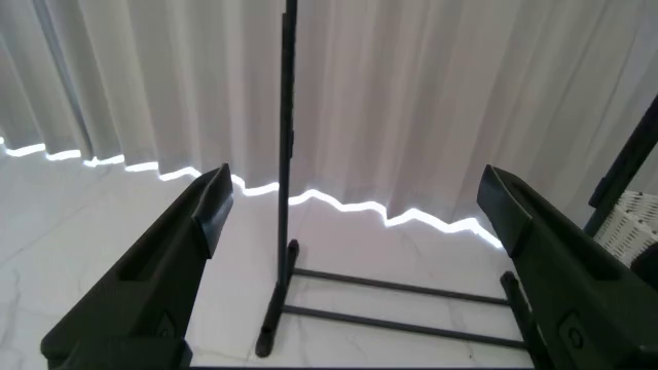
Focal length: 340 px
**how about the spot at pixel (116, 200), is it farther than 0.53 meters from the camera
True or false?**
True.

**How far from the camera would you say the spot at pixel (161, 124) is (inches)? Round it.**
The spot at pixel (161, 124) sits about 56 inches away.

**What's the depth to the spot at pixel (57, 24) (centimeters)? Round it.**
It's about 123 centimeters away.

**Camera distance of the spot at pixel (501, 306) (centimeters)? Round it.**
Close to 100 centimeters.

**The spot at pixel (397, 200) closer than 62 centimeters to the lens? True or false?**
False.

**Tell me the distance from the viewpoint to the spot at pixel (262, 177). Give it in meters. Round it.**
Depth: 1.44 meters.

